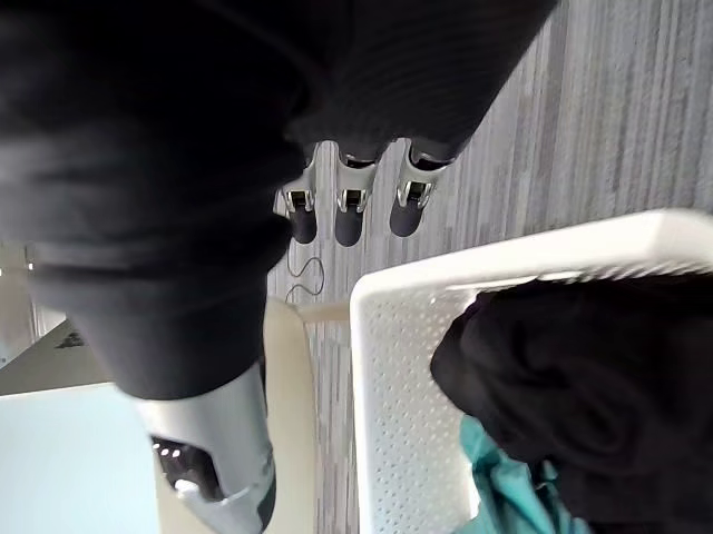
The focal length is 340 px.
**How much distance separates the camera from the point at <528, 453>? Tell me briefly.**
Relative to the camera, the point at <528, 453> sits at a depth of 26.8 centimeters.

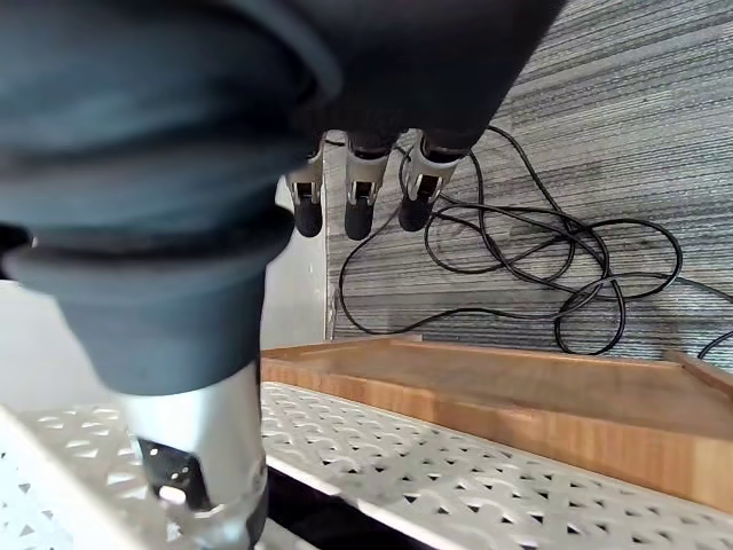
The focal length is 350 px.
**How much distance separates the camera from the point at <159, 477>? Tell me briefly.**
Relative to the camera, the point at <159, 477> sits at a depth of 6.4 centimeters.

